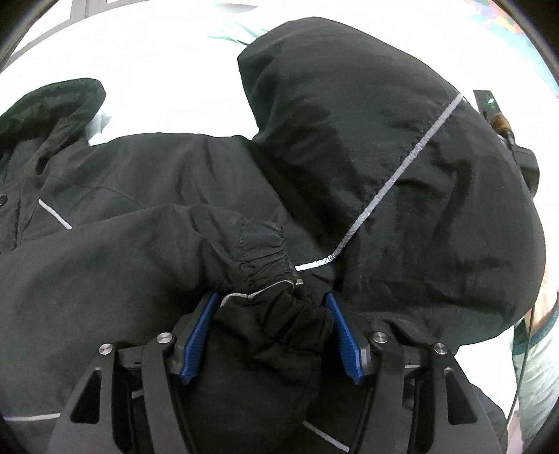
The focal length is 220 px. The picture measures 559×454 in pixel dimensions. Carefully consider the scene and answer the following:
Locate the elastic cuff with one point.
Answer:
(269,307)

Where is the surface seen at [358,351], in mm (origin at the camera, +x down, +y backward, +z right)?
(40, -69, 30)

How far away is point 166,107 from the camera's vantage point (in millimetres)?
228

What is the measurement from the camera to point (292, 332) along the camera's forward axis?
9.1cm

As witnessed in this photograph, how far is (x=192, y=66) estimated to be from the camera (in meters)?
0.331

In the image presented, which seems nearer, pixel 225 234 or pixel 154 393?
pixel 154 393

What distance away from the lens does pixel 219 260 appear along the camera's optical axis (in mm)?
110

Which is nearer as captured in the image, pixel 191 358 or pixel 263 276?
pixel 191 358

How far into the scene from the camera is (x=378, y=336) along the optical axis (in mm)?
74

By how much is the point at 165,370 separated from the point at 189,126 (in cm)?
23.6

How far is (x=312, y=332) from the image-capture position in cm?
9.1

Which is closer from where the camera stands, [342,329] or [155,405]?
[155,405]

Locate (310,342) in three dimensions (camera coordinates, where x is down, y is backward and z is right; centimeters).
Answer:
(4.5, -8.9, 1.5)

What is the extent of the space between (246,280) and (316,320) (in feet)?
0.130

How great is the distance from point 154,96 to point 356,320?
37.9 cm

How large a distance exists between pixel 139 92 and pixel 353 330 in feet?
1.417

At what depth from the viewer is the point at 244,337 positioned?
0.291ft

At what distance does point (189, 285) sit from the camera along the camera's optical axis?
10.6cm
